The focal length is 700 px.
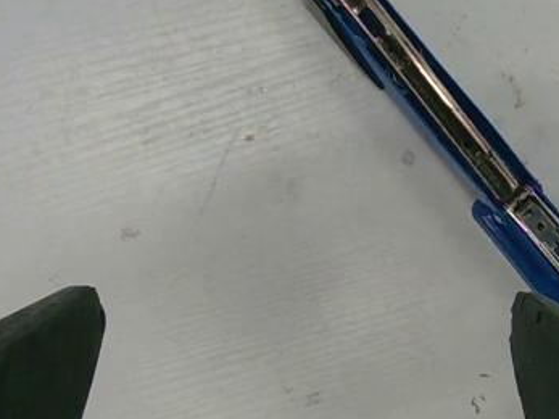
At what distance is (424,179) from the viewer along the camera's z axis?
13.23 inches

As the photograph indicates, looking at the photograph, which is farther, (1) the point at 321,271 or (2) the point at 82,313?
(1) the point at 321,271

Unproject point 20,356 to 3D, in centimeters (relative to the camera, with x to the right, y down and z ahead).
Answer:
(-4.1, 2.4, 11.4)

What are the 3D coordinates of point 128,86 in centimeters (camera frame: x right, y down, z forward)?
(-6.9, -5.7, 32.8)

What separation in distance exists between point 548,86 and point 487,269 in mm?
95

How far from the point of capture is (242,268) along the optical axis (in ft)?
1.107

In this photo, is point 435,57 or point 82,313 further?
point 435,57

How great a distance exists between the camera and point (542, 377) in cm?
12.5

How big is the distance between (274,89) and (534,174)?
0.440 feet

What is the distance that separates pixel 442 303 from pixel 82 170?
0.604 feet

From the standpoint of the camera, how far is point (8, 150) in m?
0.329

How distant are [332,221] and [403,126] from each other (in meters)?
0.057

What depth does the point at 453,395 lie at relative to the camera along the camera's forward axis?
1.138 feet

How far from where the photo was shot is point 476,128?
31.0 cm

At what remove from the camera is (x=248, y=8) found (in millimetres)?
326

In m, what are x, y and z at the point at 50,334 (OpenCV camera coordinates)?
(-0.040, 0.022, 0.125)

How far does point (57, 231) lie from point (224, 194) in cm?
8.0

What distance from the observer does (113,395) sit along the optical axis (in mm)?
341

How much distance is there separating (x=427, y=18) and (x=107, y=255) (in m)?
0.189

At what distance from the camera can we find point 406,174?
336 mm
